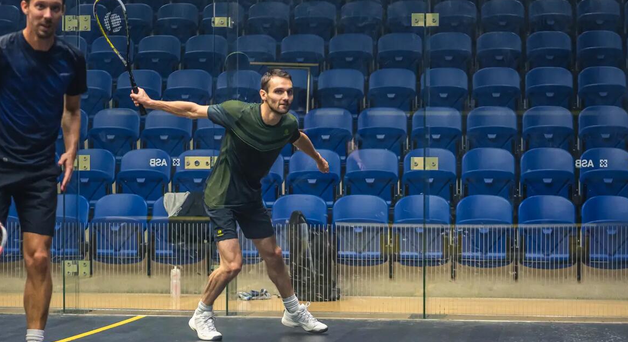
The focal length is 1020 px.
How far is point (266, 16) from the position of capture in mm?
6201

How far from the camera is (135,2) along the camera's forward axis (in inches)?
252

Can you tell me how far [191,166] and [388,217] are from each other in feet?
4.13

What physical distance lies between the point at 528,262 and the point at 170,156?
2277 mm

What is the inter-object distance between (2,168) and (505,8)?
3.21 m

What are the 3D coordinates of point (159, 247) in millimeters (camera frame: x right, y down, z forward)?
(-934, 467, 6239)

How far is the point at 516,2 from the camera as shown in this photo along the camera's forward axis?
19.5ft

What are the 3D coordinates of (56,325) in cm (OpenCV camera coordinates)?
(-142, 85, 568)

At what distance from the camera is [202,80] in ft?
20.7

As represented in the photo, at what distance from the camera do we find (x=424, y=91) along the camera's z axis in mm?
5990

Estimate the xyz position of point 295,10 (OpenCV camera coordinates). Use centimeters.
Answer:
(-11, -98, 619)

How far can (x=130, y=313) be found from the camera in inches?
243

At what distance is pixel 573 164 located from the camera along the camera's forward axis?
5.81 metres

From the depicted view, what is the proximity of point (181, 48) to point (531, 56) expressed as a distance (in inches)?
85.1

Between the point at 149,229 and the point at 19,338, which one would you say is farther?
the point at 149,229

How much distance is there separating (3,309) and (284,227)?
1.82 meters

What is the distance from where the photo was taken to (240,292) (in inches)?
242

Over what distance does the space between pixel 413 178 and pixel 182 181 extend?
1423 millimetres

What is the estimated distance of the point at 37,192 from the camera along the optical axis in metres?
3.93
